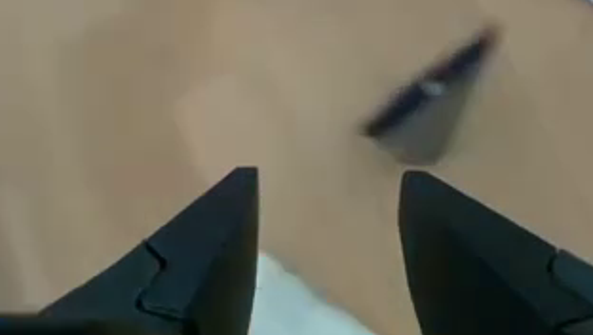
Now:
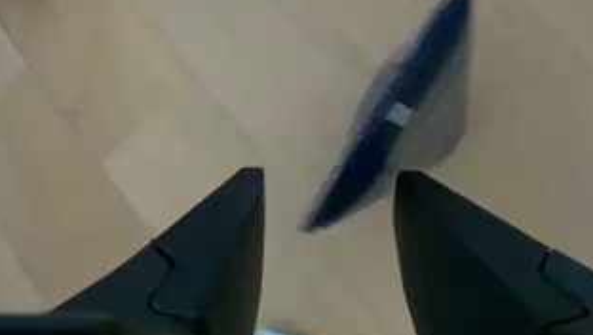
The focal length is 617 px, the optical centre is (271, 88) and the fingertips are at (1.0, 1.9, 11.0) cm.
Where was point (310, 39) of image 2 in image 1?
[356, 53]
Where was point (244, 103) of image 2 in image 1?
[294, 86]
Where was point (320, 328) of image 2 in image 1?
[302, 265]
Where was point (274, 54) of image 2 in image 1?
[327, 56]
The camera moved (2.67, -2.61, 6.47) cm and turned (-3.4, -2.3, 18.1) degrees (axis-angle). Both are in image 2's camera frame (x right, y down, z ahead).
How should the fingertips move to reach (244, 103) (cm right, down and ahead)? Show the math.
Match in image 1: (294, 86)
Lens distortion: small
Corrected for the turn = (294, 86) rotated by (3.4, 2.3, -18.1) degrees = (311, 39)
Parallax in x = 311 - 244 = 67 px
Pixels from centre = 311 - 271 = 40 px
Depth = (focal length * move right - pixels from centre * move ahead) / parallax = (617 * 2.67 - 40 * 6.47) / 67 = (1647.39 - 258.8) / 67 = 1388.59 / 67 = 20.7 cm
Right of the camera = (x - centre x) * depth / focal length = (244 - 271) * 20.7 / 617 = -0.9 cm
Down from the camera = (y - centre y) * depth / focal length = (103 - 88) * 20.7 / 617 = 0.5 cm
From the fingertips = (right, down, depth) - fingertips = (-0.9, 0.5, 20.7) - (1.0, 1.9, 11.0) = (-1.9, -1.4, 9.7) cm
Between the fingers? no
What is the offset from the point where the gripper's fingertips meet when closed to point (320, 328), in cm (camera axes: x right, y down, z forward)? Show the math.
Match in image 1: (302, 265)
Lens distortion: small
Corrected for the turn = (302, 265) rotated by (3.4, 2.3, -18.1) degrees = (373, 205)
Parallax in y = 205 - 328 = -123 px
Pixels from centre = 205 - 88 = 117 px
Depth = (focal length * move down - pixels from centre * move ahead) / parallax = (617 * (-2.61) - 117 * 6.47) / (-123) = (-1610.37 - 756.99) / (-123) = -2367.36 / (-123) = 19.2 cm
Right of the camera = (x - centre x) * depth / focal length = (320 - 271) * 19.2 / 617 = 1.5 cm
Down from the camera = (y - centre y) * depth / focal length = (328 - 88) * 19.2 / 617 = 7.5 cm
From the fingertips = (right, down, depth) - fingertips = (1.5, 7.5, 19.2) - (1.0, 1.9, 11.0) = (0.5, 5.6, 8.2) cm
Between the fingers? no
